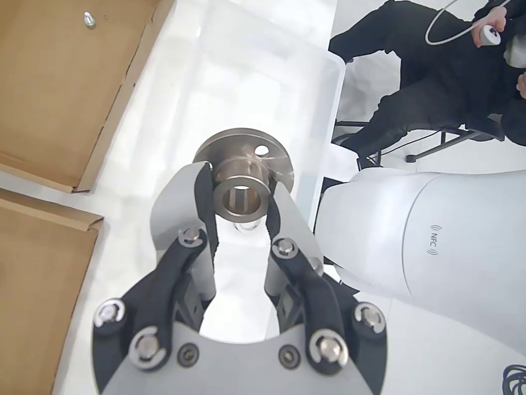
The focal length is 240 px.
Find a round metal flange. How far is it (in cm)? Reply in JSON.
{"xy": [248, 161], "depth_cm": 11.9}
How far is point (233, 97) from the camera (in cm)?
36.8
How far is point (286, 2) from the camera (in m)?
0.398
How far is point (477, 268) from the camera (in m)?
0.245
